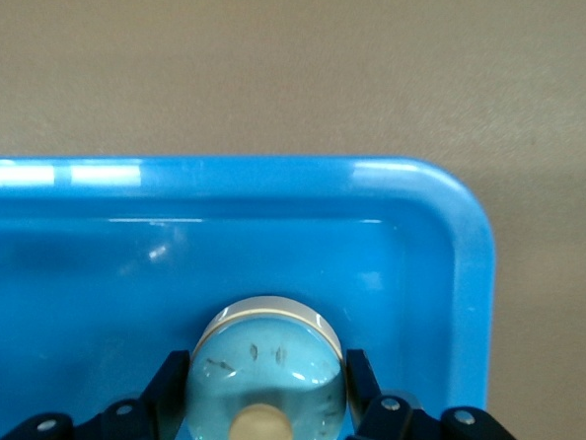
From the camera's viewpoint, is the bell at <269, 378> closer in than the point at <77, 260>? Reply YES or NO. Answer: YES
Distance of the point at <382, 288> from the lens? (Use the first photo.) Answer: about 160 millimeters
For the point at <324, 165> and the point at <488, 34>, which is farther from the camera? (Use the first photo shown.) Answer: the point at <488, 34>
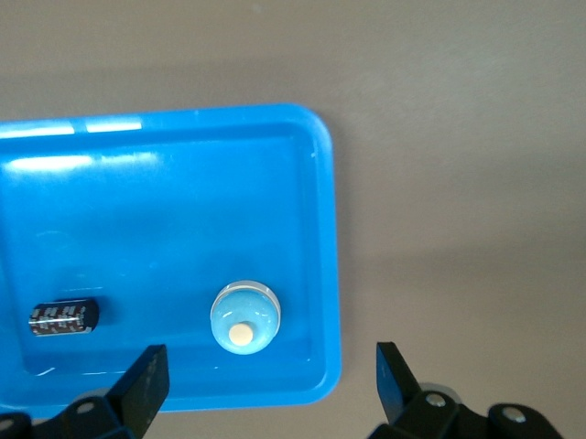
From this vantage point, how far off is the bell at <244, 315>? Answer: about 300 millimeters
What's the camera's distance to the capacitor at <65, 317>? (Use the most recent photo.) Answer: about 307 millimeters
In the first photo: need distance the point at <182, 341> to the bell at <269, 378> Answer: about 59 millimeters
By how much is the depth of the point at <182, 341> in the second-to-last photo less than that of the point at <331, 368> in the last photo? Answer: 150 millimeters
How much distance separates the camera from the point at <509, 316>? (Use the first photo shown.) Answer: about 166 millimeters
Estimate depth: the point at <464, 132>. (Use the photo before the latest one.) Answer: about 159 millimeters
